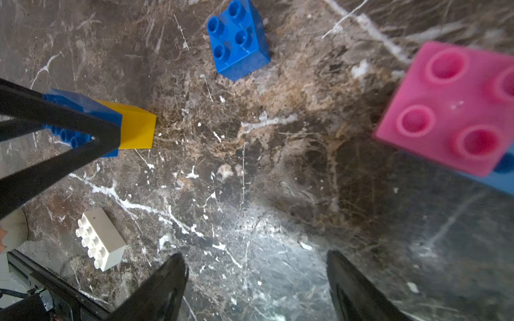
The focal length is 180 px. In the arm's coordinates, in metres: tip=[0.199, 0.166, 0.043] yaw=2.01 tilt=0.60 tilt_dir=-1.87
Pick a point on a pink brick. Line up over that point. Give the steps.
Pink brick: at (450, 108)
Going straight down, the gripper lands at: (280, 232)
Gap right in the picture ≈ 0.069 m
Gap up in the picture ≈ 0.068 m
Picture right, in the arm's axes = (cos(yaw), sin(yaw)) = (cos(2.01), sin(2.01)) = (-0.425, 0.905)
Picture up, in the arm's axes = (-sin(yaw), cos(yaw)) = (-0.905, -0.425)
Move = gap right × picture right + gap up × picture up = 0.069 × (-0.425, 0.905) + 0.068 × (-0.905, -0.425) = (-0.091, 0.034) m
New position = tip + move = (0.199, 0.166) + (-0.091, 0.034) = (0.108, 0.200) m
Distance to move = √((-0.091)² + 0.034²) = 0.097 m
Lined up before the move (within 0.02 m)? 0.097 ≥ 0.02, so no
